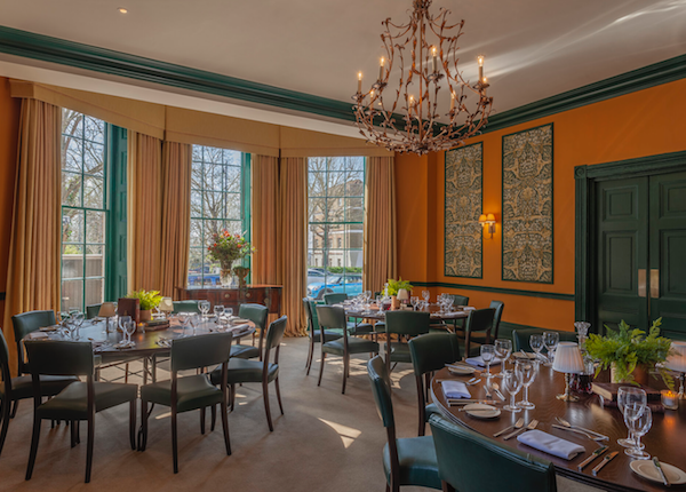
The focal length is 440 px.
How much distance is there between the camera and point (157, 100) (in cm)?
523

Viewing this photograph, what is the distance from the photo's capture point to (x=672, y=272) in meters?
4.73

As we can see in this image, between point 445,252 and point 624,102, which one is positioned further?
point 445,252

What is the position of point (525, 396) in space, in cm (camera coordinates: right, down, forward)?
(91, 75, 218)

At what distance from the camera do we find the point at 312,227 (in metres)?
8.14

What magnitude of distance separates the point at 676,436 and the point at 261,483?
7.65 feet

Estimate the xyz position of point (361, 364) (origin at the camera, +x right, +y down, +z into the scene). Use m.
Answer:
(0.26, 1.63, 6.02)

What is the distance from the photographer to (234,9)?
144 inches

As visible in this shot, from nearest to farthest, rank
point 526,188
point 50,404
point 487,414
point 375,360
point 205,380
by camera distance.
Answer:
1. point 487,414
2. point 375,360
3. point 50,404
4. point 205,380
5. point 526,188

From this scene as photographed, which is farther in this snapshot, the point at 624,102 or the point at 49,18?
the point at 624,102

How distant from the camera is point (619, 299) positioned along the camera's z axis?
5.21m

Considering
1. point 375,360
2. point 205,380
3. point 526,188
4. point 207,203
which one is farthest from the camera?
point 207,203

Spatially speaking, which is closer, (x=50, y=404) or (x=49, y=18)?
(x=50, y=404)

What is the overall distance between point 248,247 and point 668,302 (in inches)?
235

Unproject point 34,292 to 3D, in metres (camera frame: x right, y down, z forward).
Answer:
(-3.53, 0.53, 5.02)

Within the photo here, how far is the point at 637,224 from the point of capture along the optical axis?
16.5ft

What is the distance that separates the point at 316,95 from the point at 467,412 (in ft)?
15.4

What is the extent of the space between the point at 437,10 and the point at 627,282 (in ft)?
12.5

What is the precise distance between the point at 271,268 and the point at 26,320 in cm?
414

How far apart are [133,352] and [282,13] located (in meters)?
2.98

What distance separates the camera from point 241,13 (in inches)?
146

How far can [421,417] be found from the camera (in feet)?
9.88

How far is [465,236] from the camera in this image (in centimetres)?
712
